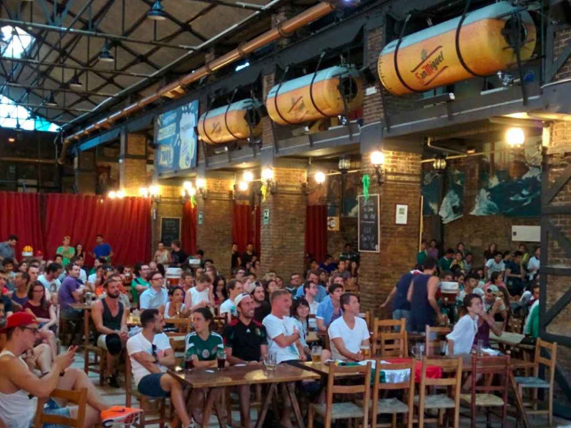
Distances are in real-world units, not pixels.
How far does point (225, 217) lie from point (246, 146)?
267 centimetres

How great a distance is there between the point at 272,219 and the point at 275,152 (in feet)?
4.66

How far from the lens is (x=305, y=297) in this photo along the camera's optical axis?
960 centimetres

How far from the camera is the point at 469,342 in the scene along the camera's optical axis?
285 inches

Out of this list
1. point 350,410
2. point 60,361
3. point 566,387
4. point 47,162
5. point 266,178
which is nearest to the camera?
point 60,361

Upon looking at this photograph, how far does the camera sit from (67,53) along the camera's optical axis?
66.2 feet

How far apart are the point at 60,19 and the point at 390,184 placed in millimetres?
7473

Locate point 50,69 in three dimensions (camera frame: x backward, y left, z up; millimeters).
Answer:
(-23508, 7808, 4815)

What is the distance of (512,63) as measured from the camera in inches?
324

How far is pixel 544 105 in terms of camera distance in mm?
7948

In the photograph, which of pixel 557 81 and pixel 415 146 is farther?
pixel 415 146

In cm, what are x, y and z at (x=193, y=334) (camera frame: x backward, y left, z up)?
(-626, 81, -107)

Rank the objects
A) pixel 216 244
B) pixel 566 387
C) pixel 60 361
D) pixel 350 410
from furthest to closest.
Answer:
pixel 216 244, pixel 566 387, pixel 350 410, pixel 60 361

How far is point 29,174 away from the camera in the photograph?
33.3 m

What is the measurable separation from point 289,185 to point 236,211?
568 centimetres

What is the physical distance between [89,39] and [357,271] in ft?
33.5

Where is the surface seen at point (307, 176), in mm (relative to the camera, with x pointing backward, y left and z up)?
(-15329, -475, 808)

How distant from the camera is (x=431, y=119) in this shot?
10.0 meters

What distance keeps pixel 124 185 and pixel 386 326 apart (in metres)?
14.8

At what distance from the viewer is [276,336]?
6784 mm

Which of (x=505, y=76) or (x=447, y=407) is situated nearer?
(x=447, y=407)

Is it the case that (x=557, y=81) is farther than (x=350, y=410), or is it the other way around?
(x=557, y=81)

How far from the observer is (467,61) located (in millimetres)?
8341
